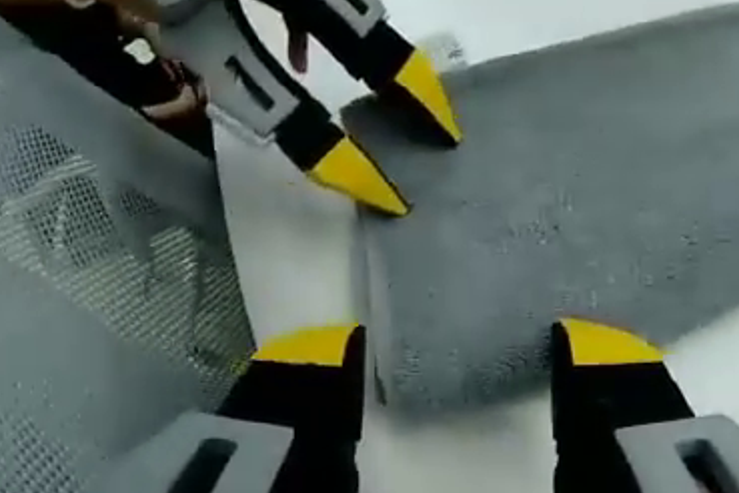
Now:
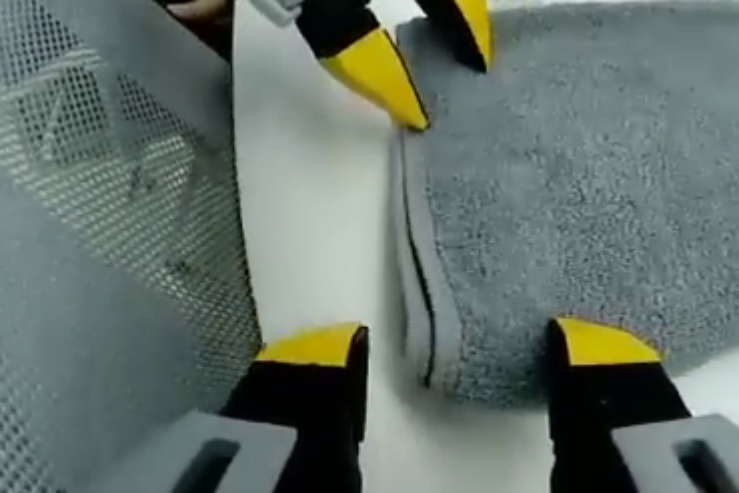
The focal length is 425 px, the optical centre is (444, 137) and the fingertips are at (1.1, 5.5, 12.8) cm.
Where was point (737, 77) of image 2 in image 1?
[670, 89]
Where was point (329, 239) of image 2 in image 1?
[322, 309]
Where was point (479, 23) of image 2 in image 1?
[440, 107]
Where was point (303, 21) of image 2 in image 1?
[279, 141]
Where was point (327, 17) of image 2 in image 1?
[299, 135]
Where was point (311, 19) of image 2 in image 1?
[286, 139]
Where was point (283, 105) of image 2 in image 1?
[274, 200]
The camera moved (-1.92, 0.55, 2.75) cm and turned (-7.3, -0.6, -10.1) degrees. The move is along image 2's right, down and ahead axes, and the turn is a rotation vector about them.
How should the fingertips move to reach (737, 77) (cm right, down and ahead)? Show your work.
Match in image 1: (670, 89)
Lens distortion: too large to triangulate
Depth ≈ 18.3 cm
Right of the camera ≈ 15.4 cm
Down from the camera ≈ -3.1 cm
Offset = (right, down, depth) - fingertips = (15.4, -3.1, 18.3) - (1.1, 5.5, 12.8) = (14.3, -8.6, 5.5) cm
Would closing now pinch that exact spot? no
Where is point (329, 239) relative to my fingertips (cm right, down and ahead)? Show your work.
Match in image 1: (322, 309)
Lens distortion: too large to triangulate
Depth ≈ 15.8 cm
Right of the camera ≈ -4.5 cm
Down from the camera ≈ 4.0 cm
Offset = (right, down, depth) - fingertips = (-4.5, 4.0, 15.8) - (1.1, 5.5, 12.8) = (-5.6, -1.5, 3.0) cm
Would closing now pinch that exact spot? no
